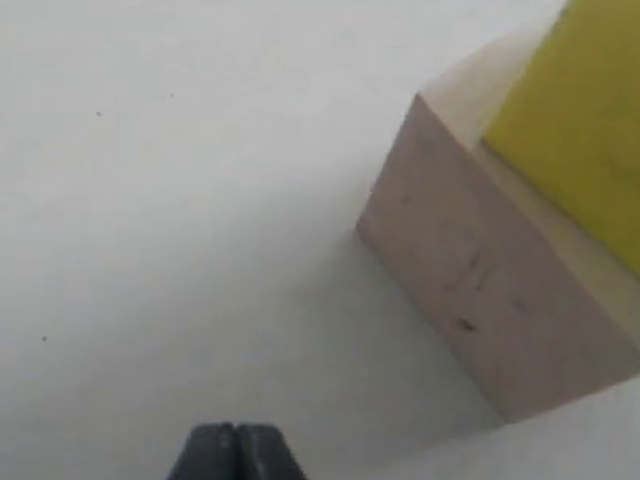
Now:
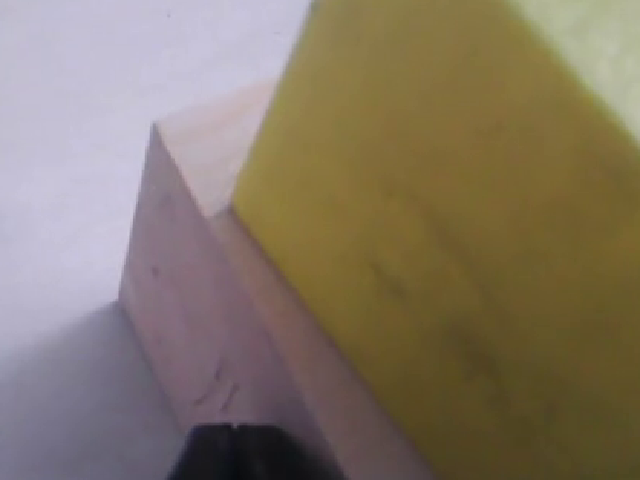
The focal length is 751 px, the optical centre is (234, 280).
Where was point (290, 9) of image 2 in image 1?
out of view
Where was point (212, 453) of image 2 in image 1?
on the gripper
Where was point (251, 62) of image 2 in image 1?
[510, 22]
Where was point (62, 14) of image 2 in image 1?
out of view
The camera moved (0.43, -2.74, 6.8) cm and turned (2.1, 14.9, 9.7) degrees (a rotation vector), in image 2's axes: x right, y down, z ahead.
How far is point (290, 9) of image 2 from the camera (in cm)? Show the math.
Match in image 1: out of view, so can't triangulate
Estimated depth ≈ 24.0 cm
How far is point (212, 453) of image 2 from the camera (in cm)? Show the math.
Match in image 1: it moves with the camera, so can't triangulate
Estimated depth ≈ 10.3 cm
